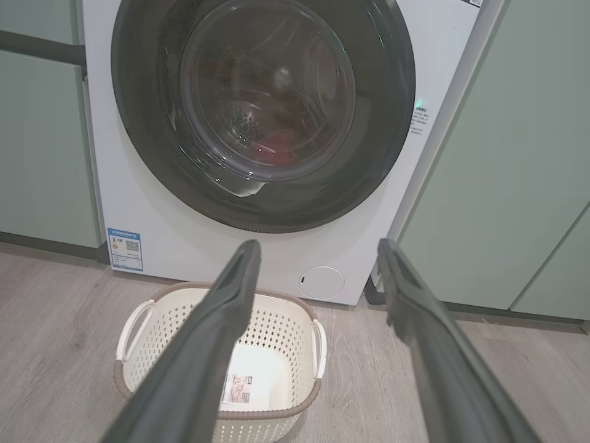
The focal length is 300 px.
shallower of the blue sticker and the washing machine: The washing machine.
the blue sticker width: 7 cm.
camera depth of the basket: 63 cm.
